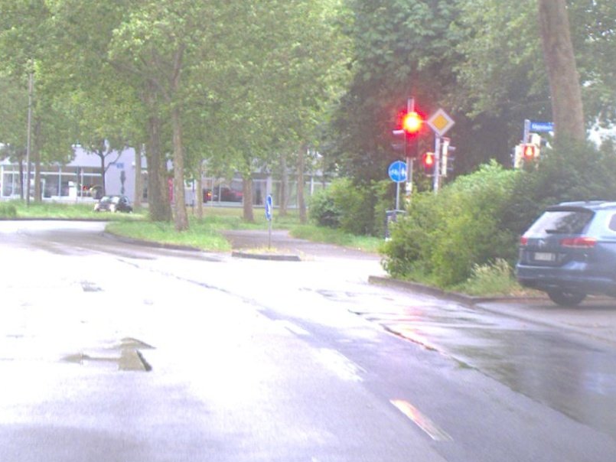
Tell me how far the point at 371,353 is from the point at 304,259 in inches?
1535

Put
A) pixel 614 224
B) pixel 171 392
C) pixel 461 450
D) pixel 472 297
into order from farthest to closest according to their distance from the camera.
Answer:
pixel 472 297
pixel 614 224
pixel 171 392
pixel 461 450

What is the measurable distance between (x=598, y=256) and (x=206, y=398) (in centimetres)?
1781

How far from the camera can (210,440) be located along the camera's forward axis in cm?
1498

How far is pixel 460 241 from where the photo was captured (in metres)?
40.3

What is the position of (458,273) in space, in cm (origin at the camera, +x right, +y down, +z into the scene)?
(231, 64, 4028)

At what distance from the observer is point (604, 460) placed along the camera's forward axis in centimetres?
1452

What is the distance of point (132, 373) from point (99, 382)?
913mm

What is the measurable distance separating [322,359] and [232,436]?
6815mm

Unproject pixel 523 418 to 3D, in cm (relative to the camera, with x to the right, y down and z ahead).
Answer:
(140, 120, 1699)

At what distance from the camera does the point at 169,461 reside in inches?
552

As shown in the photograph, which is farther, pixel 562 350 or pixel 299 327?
pixel 562 350

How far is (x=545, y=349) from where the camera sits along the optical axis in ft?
116

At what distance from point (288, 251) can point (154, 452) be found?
1913 inches

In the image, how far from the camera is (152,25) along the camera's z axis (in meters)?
79.7

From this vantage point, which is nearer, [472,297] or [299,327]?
[299,327]

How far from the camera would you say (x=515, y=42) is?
262ft

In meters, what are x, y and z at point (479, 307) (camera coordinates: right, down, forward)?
(2.35, 1.05, 35.97)

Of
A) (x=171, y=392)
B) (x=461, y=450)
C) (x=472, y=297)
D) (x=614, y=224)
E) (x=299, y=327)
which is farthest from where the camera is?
(x=472, y=297)

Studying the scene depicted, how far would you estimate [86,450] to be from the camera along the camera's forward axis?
14483 mm

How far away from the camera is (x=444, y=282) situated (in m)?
43.0

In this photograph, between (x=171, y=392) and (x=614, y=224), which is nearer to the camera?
(x=171, y=392)

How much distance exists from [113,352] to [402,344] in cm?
340
